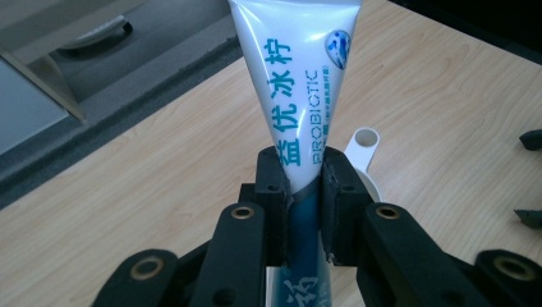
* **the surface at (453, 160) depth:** 32.1 cm
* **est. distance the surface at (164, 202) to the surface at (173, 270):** 32.0 cm
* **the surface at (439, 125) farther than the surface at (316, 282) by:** 25.5 cm
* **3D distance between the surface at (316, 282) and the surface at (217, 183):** 27.5 cm
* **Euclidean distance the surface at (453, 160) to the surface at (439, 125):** 5.0 cm
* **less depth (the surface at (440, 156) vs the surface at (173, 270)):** the surface at (173, 270)
